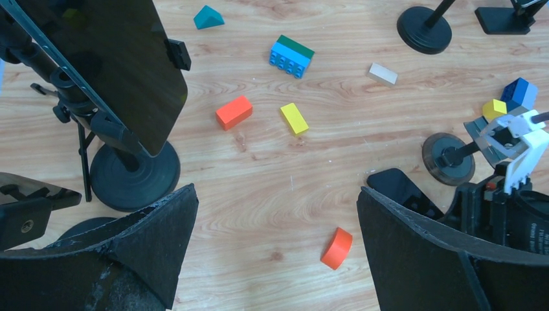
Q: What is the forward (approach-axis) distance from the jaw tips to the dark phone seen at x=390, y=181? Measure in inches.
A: 5.9
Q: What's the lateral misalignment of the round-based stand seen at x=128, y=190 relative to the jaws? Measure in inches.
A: left by 7.5
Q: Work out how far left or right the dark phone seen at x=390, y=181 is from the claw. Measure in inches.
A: right by 6.4
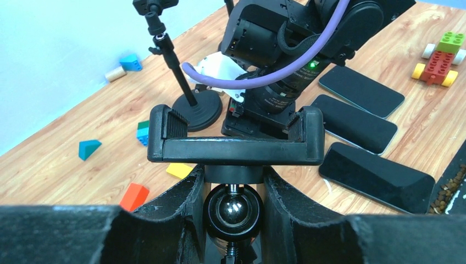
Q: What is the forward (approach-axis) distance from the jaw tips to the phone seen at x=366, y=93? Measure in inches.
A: 10.1
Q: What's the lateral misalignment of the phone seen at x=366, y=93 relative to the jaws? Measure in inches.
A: right by 9.5
